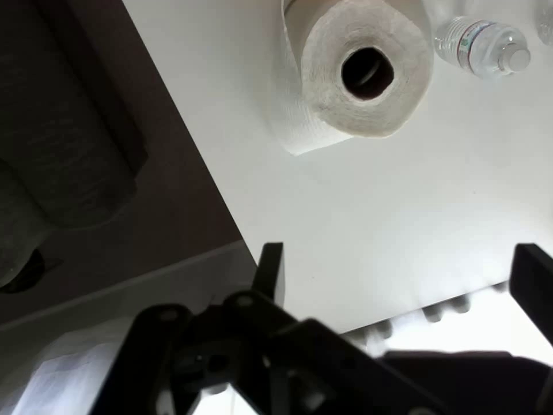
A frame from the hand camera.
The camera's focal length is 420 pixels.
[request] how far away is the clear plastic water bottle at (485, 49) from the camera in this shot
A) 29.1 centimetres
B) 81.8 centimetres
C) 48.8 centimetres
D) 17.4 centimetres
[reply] C
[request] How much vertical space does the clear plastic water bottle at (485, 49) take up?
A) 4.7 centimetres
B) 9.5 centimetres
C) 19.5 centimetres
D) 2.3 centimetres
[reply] C
